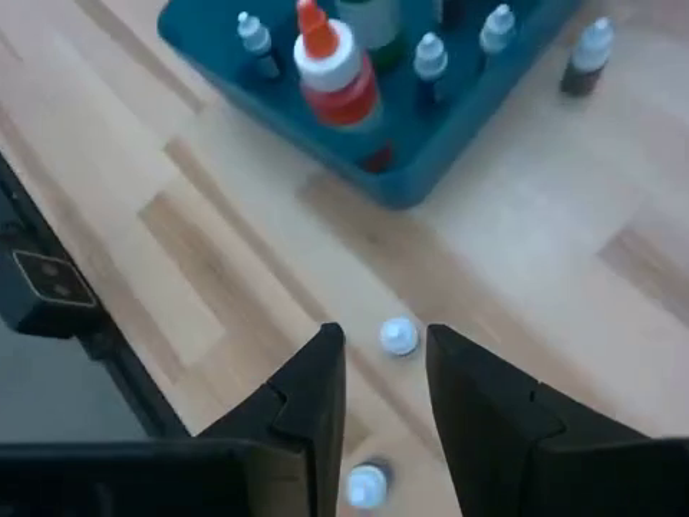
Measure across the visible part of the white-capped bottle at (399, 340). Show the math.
Real size ≈ 1.8 cm
Edges: (399, 318), (399, 355)
Size in the image = 355 - 318 = 37 px
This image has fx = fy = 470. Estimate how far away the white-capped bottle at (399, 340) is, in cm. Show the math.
Depth = focal length · real size / size in the image = 470 · 1.8 / 37 = 22.9 cm
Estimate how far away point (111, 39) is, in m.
0.37
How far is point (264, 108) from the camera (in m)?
0.24
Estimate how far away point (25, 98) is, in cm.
37.9
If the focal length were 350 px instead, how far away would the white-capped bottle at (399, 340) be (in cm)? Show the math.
Depth = focal length · real size / size in the image = 350 · 1.8 / 37 = 17.0 cm
